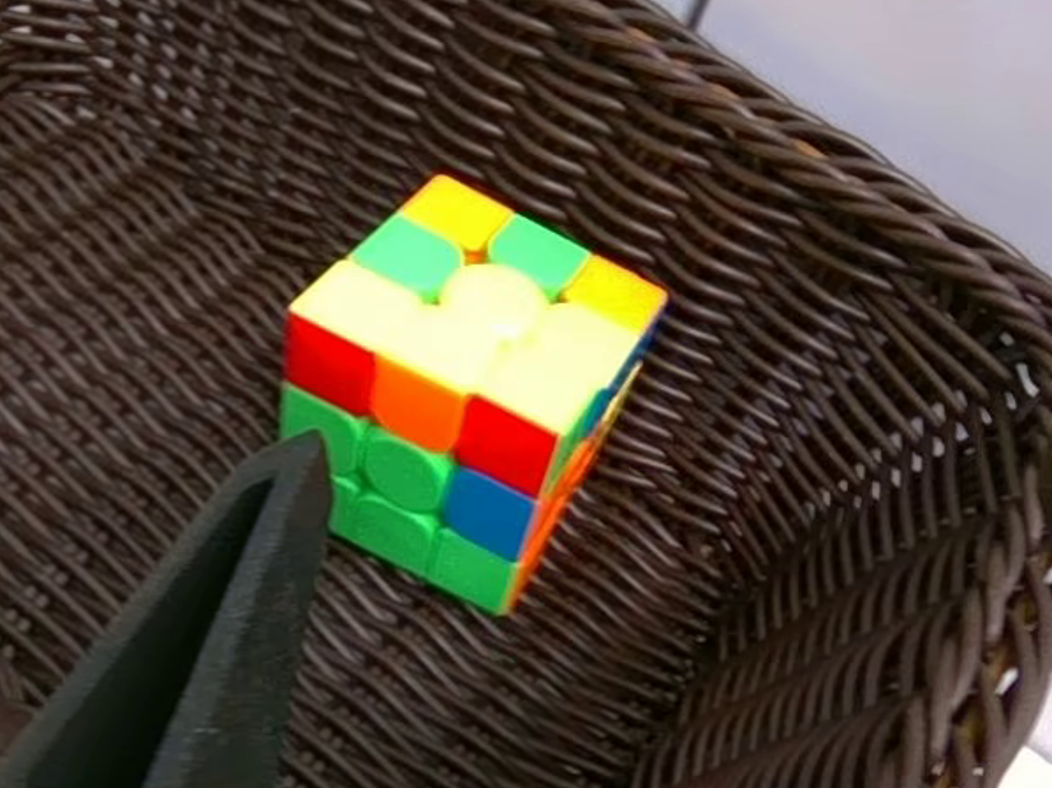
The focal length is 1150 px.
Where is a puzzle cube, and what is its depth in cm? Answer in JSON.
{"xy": [467, 334], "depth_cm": 20.9}
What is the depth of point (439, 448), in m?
0.21
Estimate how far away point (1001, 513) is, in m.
0.19
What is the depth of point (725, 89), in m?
0.23
